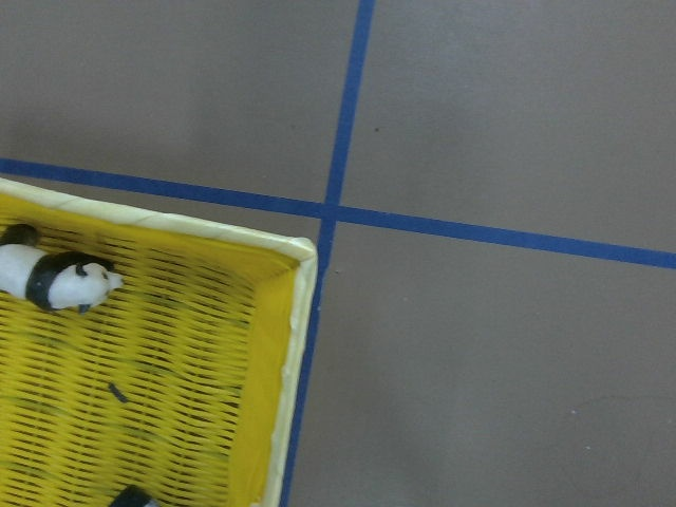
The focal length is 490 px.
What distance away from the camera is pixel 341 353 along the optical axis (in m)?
0.325

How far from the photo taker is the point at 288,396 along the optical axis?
0.253 m

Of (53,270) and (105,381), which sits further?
(105,381)

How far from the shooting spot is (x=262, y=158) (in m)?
0.321

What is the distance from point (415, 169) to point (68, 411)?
0.283 m

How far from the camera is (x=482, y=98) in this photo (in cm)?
31.4

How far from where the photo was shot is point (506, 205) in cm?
31.7

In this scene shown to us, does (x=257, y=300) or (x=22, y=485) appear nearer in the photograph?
(x=257, y=300)

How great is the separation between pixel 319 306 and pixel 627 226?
8.17 inches

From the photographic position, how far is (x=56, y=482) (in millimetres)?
330

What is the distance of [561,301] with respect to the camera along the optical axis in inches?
12.57

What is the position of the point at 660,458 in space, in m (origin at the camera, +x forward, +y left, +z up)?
(0.324, -0.216, -0.139)

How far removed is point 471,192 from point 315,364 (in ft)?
0.503

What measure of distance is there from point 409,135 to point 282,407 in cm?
18.5

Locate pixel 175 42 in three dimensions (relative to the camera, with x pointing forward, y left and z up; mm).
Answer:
(319, 106, 137)

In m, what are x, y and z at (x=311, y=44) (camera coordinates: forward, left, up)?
(0.316, 0.018, 0.134)

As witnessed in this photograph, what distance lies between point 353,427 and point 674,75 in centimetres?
30.9

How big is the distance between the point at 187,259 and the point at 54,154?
116mm

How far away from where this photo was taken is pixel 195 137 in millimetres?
322

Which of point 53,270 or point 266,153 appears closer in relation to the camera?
point 53,270

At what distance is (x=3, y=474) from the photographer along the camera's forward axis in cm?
33.1
